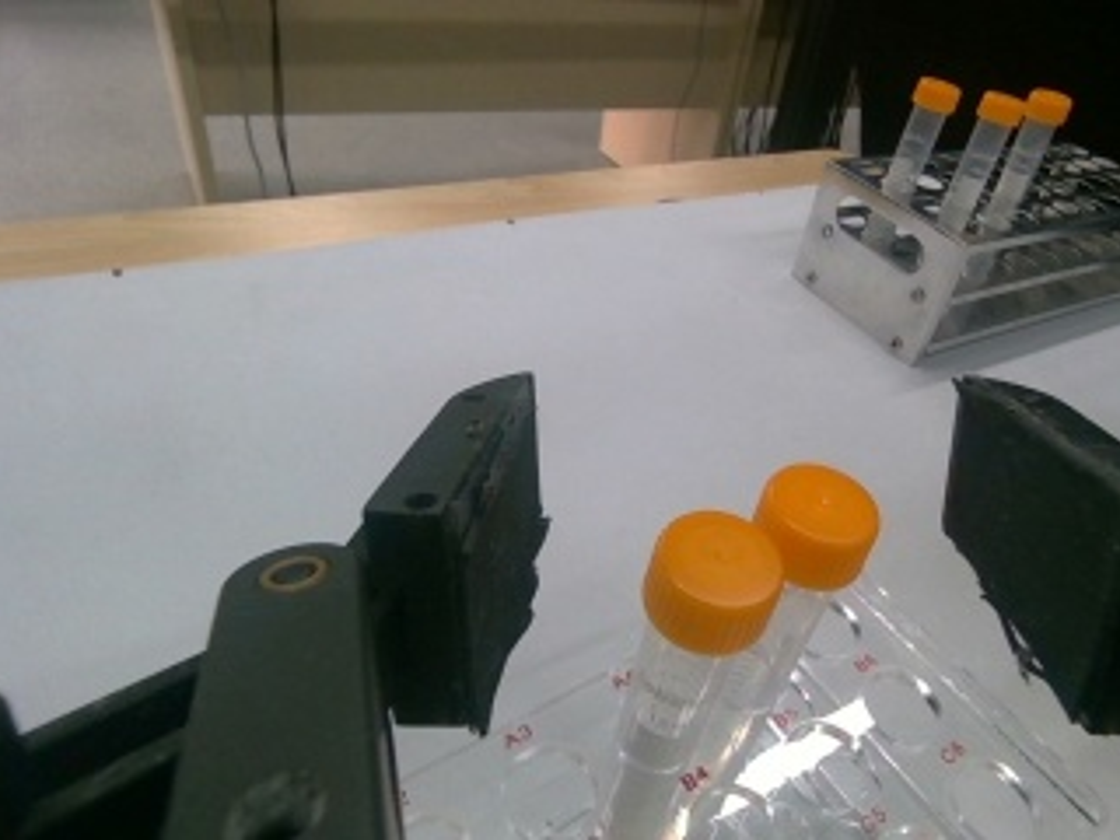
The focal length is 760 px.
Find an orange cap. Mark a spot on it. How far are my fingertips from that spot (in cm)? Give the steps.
Where the fingertips would meet: at (734, 433), depth ≈ 11.2 cm
Orange cap: at (813, 512), depth ≈ 12.9 cm
Forward = object depth - fingertip depth = 12.9 - 11.2 = 1.7 cm
Right of the fingertips ≈ 1.5 cm
Down from the fingertips ≈ 1.4 cm
Total distance = √(forward² + right² + down²) = √(1.7² + 1.5² + 1.4²) = 2.7 cm
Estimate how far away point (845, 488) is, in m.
0.135
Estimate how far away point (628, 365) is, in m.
0.365
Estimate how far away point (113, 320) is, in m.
0.324
